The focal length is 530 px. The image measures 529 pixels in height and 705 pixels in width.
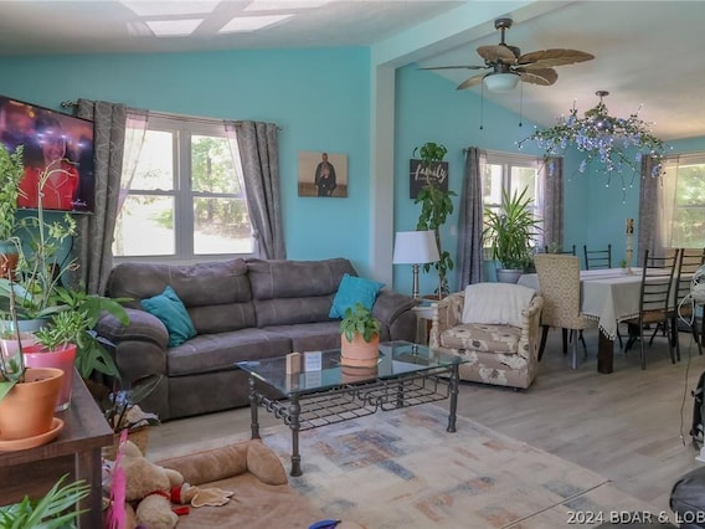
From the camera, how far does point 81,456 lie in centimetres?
89

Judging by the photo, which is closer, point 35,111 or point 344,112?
point 35,111

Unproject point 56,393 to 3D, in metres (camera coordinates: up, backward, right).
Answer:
(-0.22, -0.92, -0.50)

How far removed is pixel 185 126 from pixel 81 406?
378 centimetres

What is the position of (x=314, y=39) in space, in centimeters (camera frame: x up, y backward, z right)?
(192, -456, -32)

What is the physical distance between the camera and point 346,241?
17.2 ft

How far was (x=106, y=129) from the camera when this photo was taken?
155 inches

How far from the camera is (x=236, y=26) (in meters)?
3.88

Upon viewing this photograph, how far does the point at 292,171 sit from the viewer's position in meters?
4.89

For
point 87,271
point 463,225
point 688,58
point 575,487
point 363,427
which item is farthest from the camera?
point 463,225

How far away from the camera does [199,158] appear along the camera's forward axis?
4.57 m

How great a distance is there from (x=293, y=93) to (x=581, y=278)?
3.11m

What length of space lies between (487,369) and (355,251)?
1.90 m

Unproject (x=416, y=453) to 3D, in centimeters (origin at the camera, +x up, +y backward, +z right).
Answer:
(-100, -282, 34)

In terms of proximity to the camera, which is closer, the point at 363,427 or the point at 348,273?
the point at 363,427

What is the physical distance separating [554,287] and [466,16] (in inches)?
92.1

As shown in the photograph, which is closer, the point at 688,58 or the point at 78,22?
the point at 78,22

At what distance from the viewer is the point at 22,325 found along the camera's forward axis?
119 cm

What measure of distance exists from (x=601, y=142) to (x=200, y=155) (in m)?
3.81

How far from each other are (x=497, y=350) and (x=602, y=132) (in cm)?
265

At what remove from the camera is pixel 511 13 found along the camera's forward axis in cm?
372

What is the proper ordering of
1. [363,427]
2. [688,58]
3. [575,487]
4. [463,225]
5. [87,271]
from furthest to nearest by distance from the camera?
1. [463,225]
2. [688,58]
3. [87,271]
4. [363,427]
5. [575,487]

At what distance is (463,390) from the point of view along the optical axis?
3.97m
